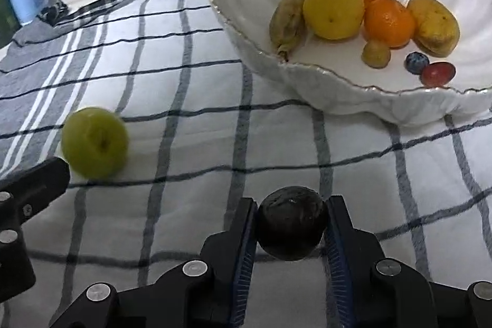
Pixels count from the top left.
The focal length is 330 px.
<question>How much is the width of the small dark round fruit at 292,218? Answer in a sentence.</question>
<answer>Measured across, the small dark round fruit at 292,218 comes to 2.3 centimetres.</answer>
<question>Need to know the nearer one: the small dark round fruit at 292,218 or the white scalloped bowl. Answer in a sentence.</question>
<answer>Comparing the small dark round fruit at 292,218 with the white scalloped bowl, the nearer to the camera is the small dark round fruit.</answer>
